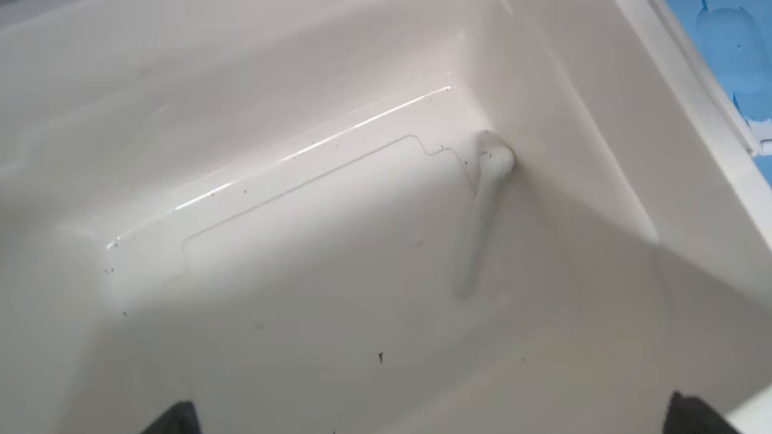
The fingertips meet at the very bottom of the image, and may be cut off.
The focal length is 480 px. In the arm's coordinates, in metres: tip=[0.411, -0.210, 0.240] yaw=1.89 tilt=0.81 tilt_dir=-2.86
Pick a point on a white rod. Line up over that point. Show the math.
White rod: at (478, 215)
Going straight down, the gripper lands at: (413, 368)
Gap right in the picture ≈ 0.044 m
Gap up in the picture ≈ 0.091 m
Picture right, in the arm's axes = (cos(yaw), sin(yaw)) = (cos(1.89), sin(1.89)) = (-0.314, 0.949)
Picture up, in the arm's axes = (-sin(yaw), cos(yaw)) = (-0.949, -0.314)
Move = gap right * picture right + gap up * picture up = 0.044 * (-0.314, 0.949) + 0.091 * (-0.949, -0.314) = (-0.100, 0.013) m
Target = tip + move = (0.411, -0.210) + (-0.100, 0.013) = (0.311, -0.197) m
Length of the move = sqrt((-0.100)^2 + 0.013^2) = 0.101 m
Lined up already (within 0.02 m)? 0.101 >= 0.02, so no
